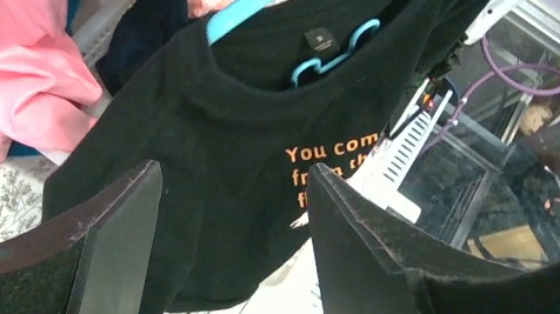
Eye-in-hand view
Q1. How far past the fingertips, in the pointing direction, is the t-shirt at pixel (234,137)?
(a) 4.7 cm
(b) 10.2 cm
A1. (b)

